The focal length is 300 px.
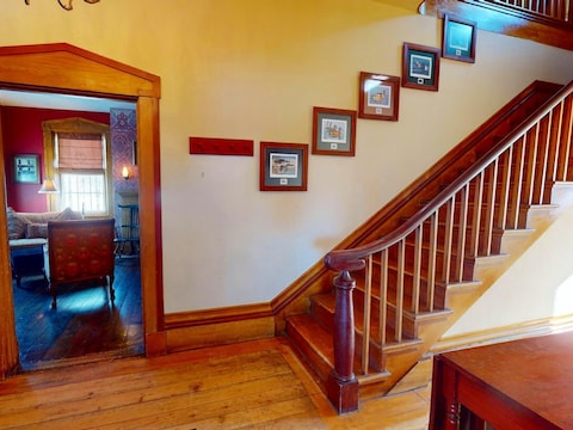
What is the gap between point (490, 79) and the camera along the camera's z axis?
3.19 m

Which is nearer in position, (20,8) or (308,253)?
(20,8)

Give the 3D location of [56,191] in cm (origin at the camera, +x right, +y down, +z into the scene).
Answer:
(-444, -45, 531)

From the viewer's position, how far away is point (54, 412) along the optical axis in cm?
153

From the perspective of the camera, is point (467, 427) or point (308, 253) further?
point (308, 253)

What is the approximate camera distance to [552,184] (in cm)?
235

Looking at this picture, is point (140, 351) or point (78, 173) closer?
point (140, 351)

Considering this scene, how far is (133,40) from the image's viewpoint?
1.92 m

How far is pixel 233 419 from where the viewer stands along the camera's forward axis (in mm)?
1597

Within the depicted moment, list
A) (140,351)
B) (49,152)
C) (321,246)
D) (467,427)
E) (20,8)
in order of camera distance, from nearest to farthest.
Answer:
(467,427) < (20,8) < (140,351) < (321,246) < (49,152)

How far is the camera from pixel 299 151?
8.07 feet

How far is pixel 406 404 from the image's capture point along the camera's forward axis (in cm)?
188

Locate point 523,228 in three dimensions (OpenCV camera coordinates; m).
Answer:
(1.63, 0.10, 2.31)

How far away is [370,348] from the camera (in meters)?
1.95

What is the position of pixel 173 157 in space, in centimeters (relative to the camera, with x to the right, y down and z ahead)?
(-83, -42, 209)

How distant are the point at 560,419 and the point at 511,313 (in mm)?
1990

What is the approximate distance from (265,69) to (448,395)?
7.30 feet

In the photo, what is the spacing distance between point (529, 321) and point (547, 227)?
29.4 inches

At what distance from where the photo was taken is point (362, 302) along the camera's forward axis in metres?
2.38

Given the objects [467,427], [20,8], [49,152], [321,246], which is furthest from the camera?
[49,152]

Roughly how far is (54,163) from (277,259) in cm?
562

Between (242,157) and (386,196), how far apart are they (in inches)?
54.3

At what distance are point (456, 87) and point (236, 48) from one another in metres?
2.13
